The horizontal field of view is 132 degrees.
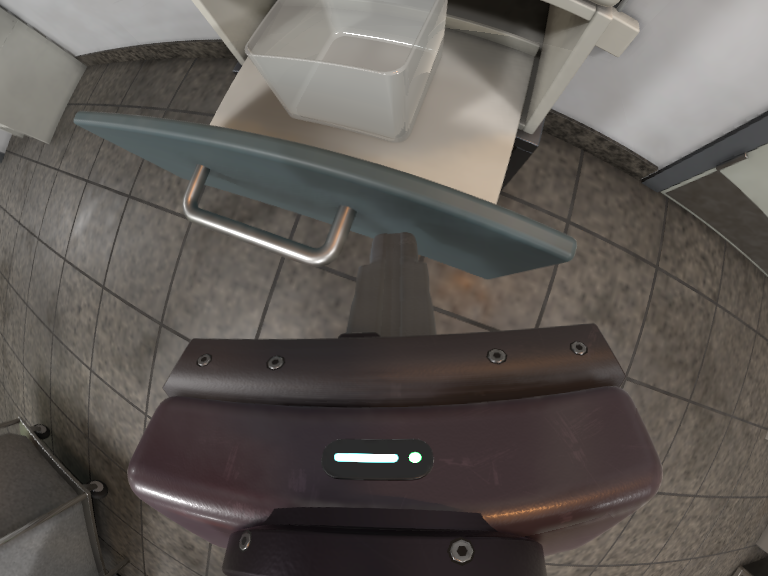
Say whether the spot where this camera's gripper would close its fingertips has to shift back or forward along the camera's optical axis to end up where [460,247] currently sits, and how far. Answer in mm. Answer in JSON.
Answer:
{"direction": "forward", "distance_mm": 33}

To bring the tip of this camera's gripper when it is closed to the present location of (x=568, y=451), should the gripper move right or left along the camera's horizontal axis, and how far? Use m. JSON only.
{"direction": "right", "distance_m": 0.027}

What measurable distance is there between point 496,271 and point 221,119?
0.325 m

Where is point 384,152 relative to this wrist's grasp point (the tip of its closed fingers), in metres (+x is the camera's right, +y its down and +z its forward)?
(-0.005, -0.108, 0.130)

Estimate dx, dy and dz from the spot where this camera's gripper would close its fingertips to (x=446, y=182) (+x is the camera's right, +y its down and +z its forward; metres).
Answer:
(0.051, -0.077, 0.125)

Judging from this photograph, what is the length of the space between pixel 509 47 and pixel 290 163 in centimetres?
31.2

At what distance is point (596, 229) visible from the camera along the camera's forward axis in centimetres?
71.2

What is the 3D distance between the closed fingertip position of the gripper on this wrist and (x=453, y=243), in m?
0.047

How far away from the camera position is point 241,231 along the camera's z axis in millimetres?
203

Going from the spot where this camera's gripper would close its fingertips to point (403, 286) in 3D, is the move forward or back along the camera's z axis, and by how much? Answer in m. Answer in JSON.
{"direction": "back", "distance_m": 0.045}

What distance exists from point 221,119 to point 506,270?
331 millimetres

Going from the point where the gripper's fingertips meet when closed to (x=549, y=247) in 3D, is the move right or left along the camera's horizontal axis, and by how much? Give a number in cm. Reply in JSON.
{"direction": "right", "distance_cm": 6.5}

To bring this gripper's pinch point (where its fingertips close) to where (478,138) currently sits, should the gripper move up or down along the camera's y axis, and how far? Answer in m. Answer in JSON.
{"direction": "up", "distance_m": 0.123}

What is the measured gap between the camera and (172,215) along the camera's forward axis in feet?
2.649

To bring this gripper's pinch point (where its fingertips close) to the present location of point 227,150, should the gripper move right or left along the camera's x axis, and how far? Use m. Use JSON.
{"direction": "left", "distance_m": 0.085}

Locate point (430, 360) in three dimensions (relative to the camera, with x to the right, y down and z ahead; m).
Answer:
(0.010, 0.016, 0.071)

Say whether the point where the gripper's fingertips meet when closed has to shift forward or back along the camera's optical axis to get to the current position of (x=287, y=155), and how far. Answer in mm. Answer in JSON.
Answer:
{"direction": "back", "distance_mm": 23}

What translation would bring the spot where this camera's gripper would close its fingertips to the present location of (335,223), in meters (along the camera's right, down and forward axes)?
(-0.035, -0.021, 0.035)

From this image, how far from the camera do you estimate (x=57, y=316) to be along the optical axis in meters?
0.855

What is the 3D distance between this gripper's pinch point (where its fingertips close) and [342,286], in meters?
0.606
